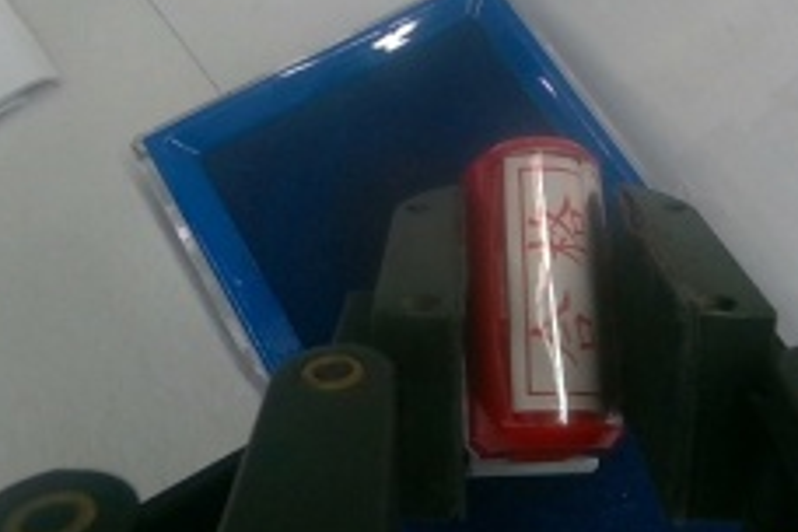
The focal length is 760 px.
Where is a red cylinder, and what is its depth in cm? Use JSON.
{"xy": [540, 418], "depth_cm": 9.2}
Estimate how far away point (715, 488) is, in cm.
7.8
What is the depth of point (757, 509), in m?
0.075
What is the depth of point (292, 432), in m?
0.063
